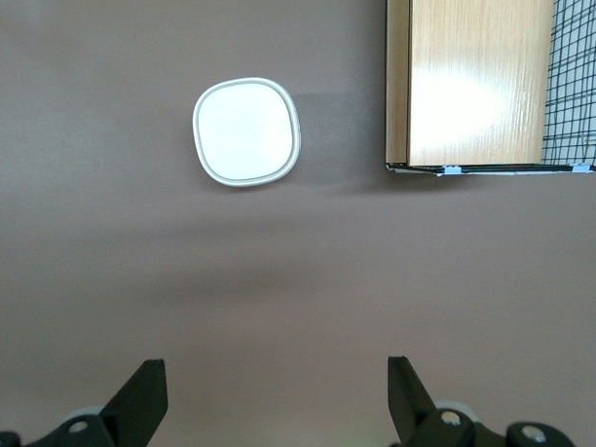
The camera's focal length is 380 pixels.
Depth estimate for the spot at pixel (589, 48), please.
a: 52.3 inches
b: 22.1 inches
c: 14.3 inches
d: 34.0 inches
c
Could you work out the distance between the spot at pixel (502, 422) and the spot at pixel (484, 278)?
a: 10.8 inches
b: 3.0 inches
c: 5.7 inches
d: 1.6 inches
a
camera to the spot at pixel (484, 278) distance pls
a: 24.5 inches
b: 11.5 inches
a
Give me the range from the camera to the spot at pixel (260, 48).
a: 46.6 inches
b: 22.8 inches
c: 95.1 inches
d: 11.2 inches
b
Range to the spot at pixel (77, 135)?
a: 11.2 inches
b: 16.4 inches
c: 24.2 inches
c
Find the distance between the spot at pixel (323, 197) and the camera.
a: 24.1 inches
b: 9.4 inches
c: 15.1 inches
a
